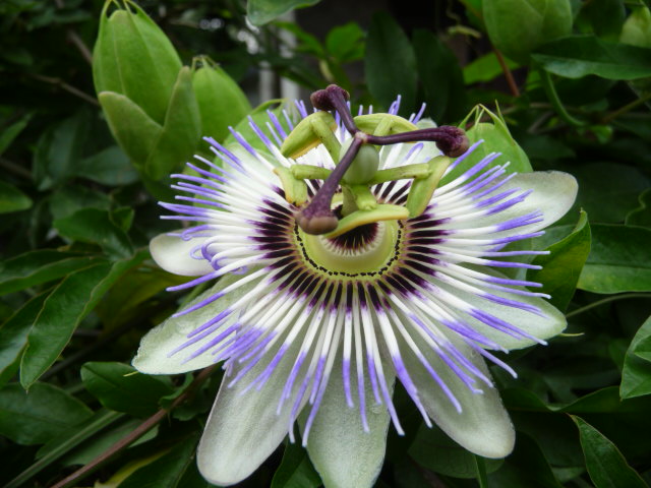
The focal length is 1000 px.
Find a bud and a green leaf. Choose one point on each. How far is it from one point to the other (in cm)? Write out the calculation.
Bud: pixel (490, 143), depth ~ 18.9 cm
Green leaf: pixel (67, 313), depth ~ 19.8 cm
Offset across the image ~ 8.8 cm
Depth offset = 19.8 - 18.9 = 0.9 cm
Straight-line distance = sqrt(offset across the image**2 + depth offset**2) = sqrt(8.8**2 + 0.9**2) = 8.8 cm
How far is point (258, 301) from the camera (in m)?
0.177
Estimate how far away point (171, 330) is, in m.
0.178
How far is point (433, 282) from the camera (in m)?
0.179
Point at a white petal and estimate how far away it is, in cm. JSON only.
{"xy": [539, 199], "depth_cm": 18.3}
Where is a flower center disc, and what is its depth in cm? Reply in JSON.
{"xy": [355, 248], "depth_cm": 18.4}
